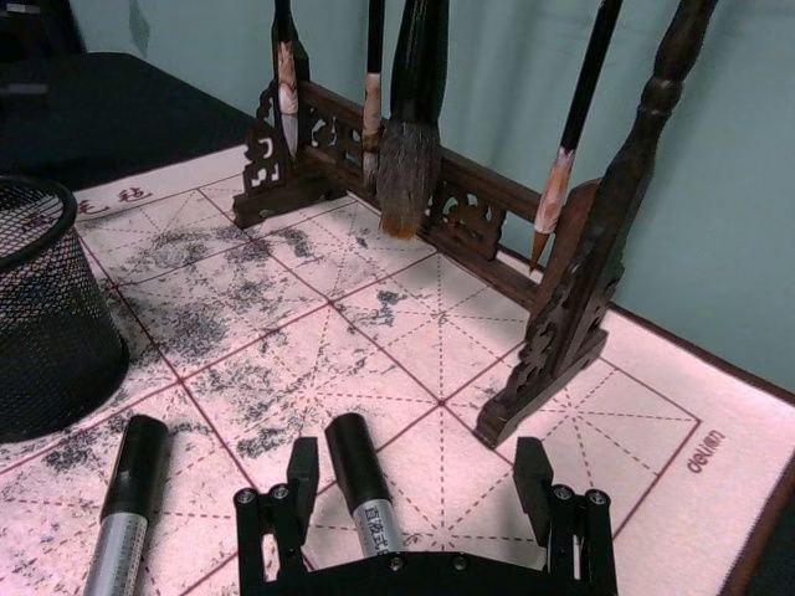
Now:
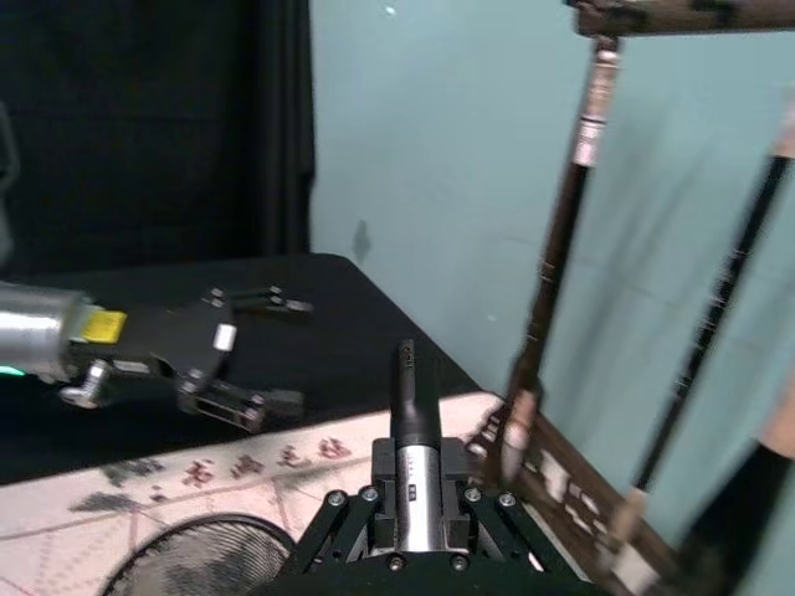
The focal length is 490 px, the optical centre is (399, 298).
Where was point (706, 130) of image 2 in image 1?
out of view
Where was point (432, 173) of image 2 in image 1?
out of view
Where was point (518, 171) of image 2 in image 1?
out of view
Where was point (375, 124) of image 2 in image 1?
out of view
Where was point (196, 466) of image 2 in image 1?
out of view
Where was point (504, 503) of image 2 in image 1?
on the gripper
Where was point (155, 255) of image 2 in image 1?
out of view
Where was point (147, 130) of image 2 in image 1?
out of view
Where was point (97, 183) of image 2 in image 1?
out of view
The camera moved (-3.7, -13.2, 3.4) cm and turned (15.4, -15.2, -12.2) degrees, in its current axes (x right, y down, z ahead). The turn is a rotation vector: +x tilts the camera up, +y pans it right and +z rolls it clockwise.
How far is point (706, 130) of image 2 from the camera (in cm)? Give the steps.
Same point in image 1: out of view, so can't triangulate
Depth ≈ 31.0 cm
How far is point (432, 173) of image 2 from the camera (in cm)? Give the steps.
Same point in image 1: out of view, so can't triangulate
Depth ≈ 57.1 cm
